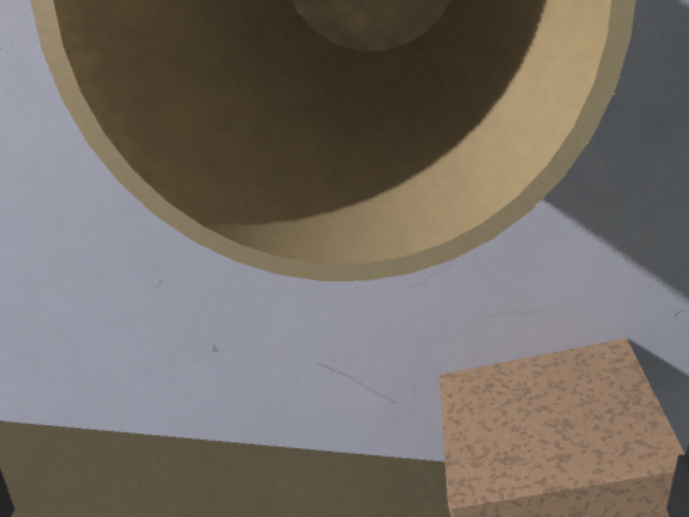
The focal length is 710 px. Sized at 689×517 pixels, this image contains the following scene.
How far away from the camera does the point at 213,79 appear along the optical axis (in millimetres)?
135

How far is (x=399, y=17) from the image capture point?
193 mm

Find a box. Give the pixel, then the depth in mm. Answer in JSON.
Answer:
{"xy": [557, 437], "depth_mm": 204}

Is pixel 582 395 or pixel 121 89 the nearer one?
pixel 121 89

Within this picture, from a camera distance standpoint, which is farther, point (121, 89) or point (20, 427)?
point (20, 427)

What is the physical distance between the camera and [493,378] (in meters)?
0.237

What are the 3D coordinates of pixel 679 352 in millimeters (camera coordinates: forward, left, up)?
(237, -114, -32)

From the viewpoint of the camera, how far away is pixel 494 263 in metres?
0.228

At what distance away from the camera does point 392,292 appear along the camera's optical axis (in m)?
0.235

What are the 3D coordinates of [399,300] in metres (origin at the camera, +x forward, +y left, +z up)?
(0.236, -0.018, -0.014)

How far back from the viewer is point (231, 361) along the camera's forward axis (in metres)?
0.252

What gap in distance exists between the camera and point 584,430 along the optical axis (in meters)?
0.203

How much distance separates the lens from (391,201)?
121mm

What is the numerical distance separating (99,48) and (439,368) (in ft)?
0.567

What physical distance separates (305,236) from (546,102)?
0.138 feet

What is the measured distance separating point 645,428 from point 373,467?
0.355 ft

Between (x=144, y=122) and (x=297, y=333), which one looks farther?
(x=297, y=333)
